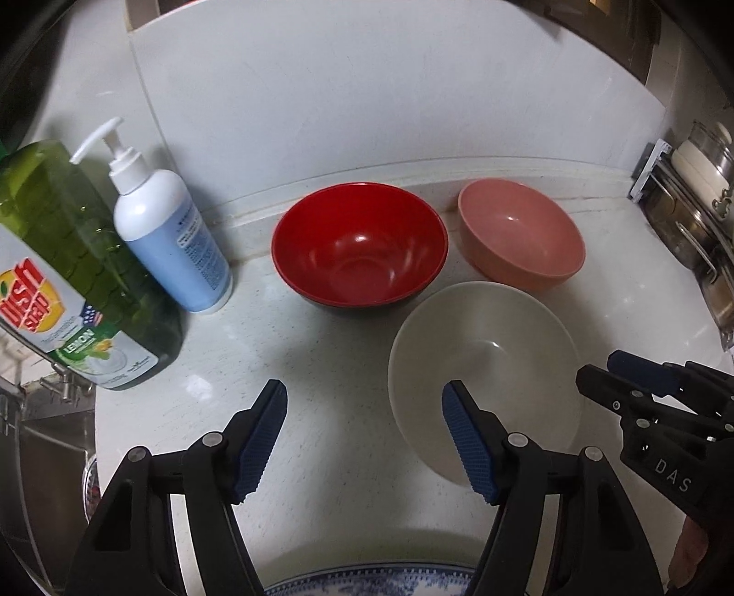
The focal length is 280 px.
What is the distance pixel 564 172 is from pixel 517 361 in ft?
0.91

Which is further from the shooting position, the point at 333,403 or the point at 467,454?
the point at 333,403

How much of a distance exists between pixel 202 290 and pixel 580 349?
1.033 feet

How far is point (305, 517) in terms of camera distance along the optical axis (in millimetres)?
140

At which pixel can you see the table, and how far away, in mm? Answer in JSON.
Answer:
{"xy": [321, 367], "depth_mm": 193}

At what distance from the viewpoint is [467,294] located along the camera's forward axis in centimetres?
16.5

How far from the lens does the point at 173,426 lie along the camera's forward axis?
0.17m

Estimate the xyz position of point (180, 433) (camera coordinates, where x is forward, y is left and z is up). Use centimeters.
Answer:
(16.5, 13.8, -9.2)

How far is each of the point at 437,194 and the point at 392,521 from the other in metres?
0.28

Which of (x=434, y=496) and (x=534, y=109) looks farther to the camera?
(x=534, y=109)

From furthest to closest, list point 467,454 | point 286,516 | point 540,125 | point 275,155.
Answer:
point 540,125 → point 275,155 → point 286,516 → point 467,454

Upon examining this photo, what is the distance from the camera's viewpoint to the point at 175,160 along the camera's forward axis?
0.15 meters

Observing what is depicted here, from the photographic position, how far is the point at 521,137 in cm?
22.2

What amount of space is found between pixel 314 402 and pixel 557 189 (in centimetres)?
37.8

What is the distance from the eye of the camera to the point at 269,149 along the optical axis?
0.18 meters

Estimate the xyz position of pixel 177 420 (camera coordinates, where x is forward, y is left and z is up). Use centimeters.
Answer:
(17.0, 14.3, -8.3)

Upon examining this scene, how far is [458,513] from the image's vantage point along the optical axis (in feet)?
0.45

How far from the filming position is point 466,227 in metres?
0.19
